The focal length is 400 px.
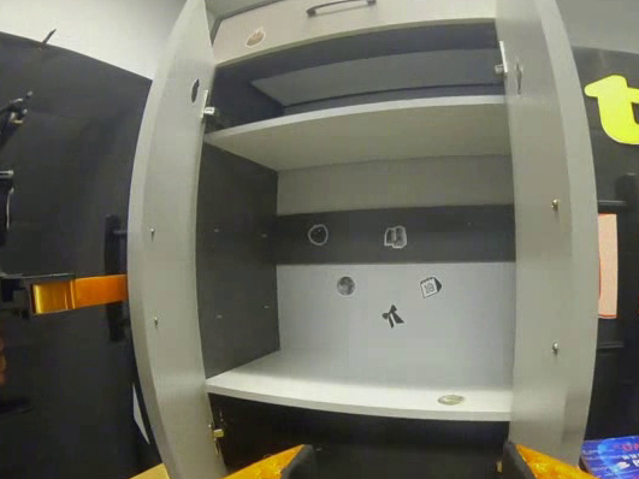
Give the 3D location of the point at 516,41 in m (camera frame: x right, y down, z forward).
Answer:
(0.176, -0.234, 0.303)

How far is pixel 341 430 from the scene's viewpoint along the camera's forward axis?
2.278 feet

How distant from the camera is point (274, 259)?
0.873 m

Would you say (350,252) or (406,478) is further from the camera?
(350,252)

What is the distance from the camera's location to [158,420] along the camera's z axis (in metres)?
0.429

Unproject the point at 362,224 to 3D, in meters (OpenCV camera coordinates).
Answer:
(0.090, -0.036, 0.816)

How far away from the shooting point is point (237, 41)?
61.4 cm

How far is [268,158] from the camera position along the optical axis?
0.763 m

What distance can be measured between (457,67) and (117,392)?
1487 mm

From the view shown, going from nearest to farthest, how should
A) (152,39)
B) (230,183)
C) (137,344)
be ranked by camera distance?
(137,344)
(230,183)
(152,39)

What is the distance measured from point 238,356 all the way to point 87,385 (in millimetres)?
824

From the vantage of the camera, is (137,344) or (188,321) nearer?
(137,344)

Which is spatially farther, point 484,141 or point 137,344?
point 484,141

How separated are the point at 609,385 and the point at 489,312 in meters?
0.520

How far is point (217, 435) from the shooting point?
1.908 ft

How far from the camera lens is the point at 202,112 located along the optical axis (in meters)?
0.603

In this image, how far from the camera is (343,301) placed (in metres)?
0.823

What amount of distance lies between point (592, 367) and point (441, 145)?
1.874 feet

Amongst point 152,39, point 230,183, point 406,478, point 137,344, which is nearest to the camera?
point 137,344

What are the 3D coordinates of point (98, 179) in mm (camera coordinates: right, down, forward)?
(-858, -280, 1290)

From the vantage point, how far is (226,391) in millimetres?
580

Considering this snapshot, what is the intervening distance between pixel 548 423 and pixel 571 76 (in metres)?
0.264

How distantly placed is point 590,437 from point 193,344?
1.070 meters
